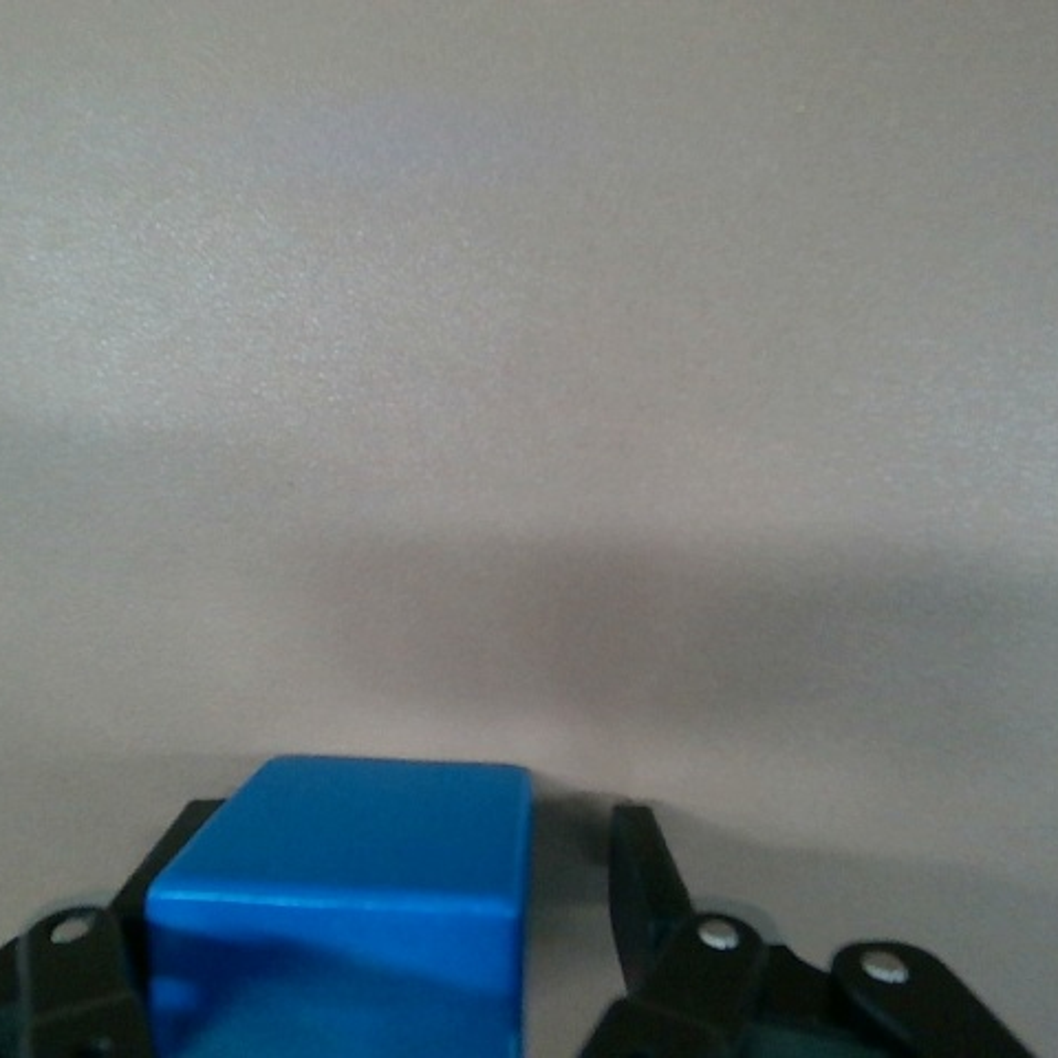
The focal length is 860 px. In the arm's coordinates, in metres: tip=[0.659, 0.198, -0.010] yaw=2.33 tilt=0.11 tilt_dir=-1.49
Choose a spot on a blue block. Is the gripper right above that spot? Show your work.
Blue block: at (349, 902)
Where the gripper would land: (427, 842)
Offset right in the image ≈ -0.003 m
Offset up in the image ≈ 0.014 m (measured in the arm's xy plane; from this camera angle, the point appears below the landing spot)
Image right, in the arm's axes = (cos(yaw), sin(yaw)) = (cos(2.33), sin(2.33)) = (-0.688, 0.725)
Image up, in the arm's axes = (-sin(yaw), cos(yaw)) = (-0.725, -0.688)
Move = offset right × image right + offset up × image up = -0.003 × (-0.688, 0.725) + 0.014 × (-0.725, -0.688) = (-0.008, -0.012) m
New position = tip + move = (0.659, 0.198) + (-0.008, -0.012) = (0.651, 0.186) m
Length of the move = √((-0.008)² + (-0.012)²) = 0.014 m
Lined up (within 0.02 m)? 0.014 < 0.02, so yes
